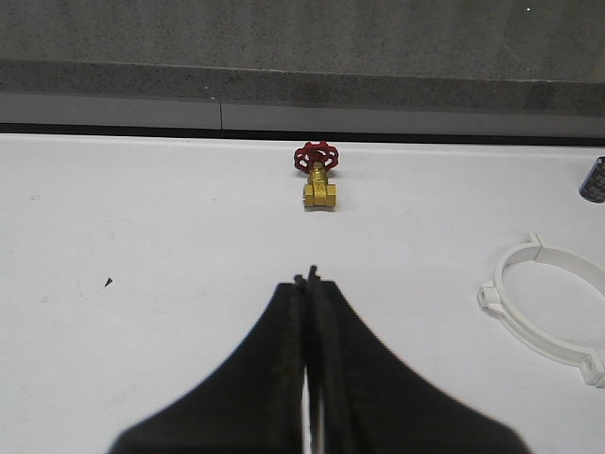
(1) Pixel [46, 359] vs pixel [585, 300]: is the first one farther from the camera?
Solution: No.
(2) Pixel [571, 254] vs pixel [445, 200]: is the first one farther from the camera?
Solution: No.
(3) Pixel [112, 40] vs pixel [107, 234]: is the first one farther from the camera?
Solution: Yes.
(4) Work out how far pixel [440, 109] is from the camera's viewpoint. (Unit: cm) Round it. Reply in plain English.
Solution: Relative to the camera, pixel [440, 109] sits at a depth of 58 cm.
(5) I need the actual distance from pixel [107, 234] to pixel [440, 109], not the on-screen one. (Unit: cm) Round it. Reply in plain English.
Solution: A string stretched from pixel [107, 234] to pixel [440, 109] would measure 41 cm.
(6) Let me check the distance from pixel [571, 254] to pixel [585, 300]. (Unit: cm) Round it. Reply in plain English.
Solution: The distance separating pixel [571, 254] and pixel [585, 300] is roughly 5 cm.
